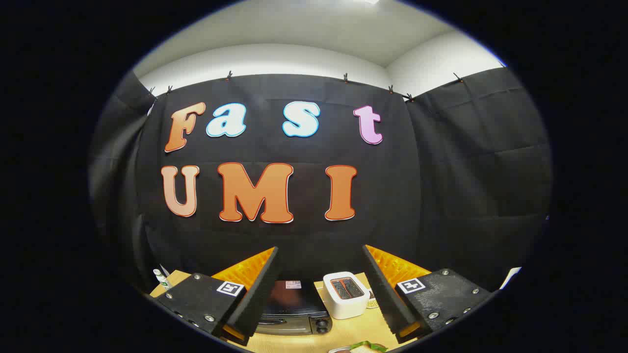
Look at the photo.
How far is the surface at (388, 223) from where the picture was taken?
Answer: 775mm
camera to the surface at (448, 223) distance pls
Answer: 643mm
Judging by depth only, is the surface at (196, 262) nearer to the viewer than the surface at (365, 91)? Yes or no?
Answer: Yes
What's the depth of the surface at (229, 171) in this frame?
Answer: 637mm
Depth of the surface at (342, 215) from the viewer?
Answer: 728mm
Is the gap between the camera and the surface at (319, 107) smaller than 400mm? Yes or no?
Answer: No
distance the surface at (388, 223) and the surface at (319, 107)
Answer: 790mm
